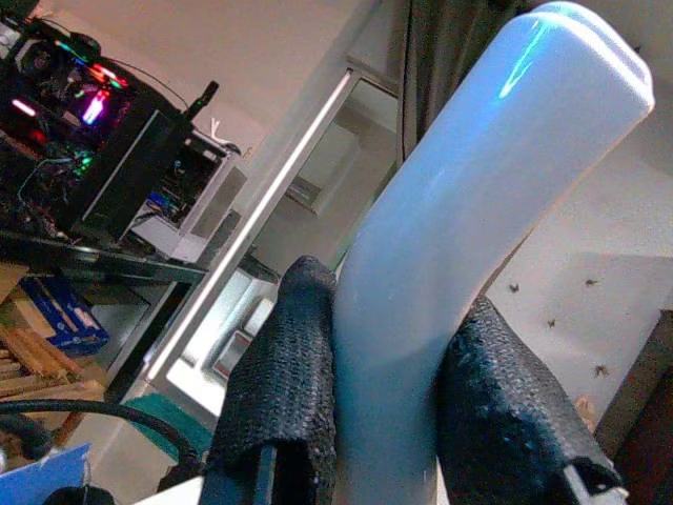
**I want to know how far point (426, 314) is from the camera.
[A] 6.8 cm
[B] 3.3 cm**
A

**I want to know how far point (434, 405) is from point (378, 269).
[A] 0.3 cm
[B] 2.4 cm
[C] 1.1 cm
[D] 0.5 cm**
B

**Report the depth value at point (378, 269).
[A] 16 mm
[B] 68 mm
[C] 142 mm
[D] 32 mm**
B

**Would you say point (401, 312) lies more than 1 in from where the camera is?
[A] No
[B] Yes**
B

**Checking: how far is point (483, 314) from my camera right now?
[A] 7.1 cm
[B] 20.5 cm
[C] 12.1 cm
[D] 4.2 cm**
A

